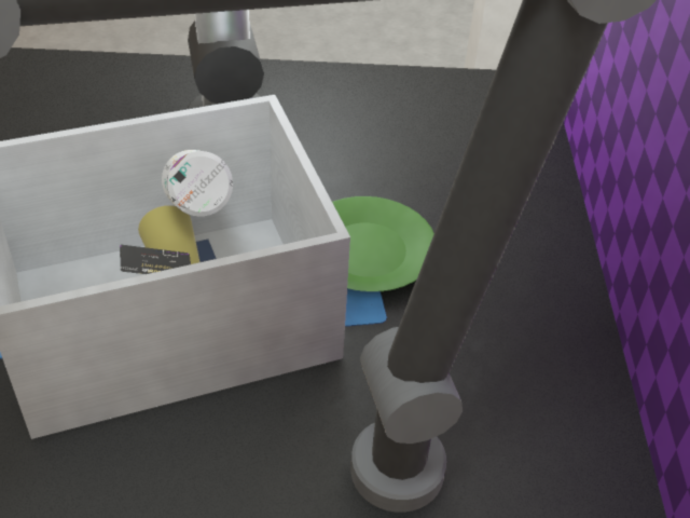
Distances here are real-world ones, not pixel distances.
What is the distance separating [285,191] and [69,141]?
0.961 ft

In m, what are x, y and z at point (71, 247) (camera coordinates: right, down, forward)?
(-0.389, -0.016, 1.278)

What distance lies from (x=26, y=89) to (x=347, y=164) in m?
0.603

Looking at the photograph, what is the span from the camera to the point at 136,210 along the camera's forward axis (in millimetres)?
1274

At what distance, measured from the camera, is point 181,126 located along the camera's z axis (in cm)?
120.4

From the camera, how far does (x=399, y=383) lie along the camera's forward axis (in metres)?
0.909

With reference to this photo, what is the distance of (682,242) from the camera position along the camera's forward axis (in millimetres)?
1031

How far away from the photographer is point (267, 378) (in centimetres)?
116.5

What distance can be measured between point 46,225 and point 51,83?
1.584 feet

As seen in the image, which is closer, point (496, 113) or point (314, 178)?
point (496, 113)

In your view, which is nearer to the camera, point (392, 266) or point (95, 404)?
point (95, 404)

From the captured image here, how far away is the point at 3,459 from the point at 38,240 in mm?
322

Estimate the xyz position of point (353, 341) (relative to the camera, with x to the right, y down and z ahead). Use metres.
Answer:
(0.011, 0.112, 1.216)

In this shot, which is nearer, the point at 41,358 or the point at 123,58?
the point at 41,358

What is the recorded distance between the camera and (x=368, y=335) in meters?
1.225

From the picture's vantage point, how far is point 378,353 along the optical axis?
37.15 inches

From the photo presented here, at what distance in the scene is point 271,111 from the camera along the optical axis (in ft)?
4.027
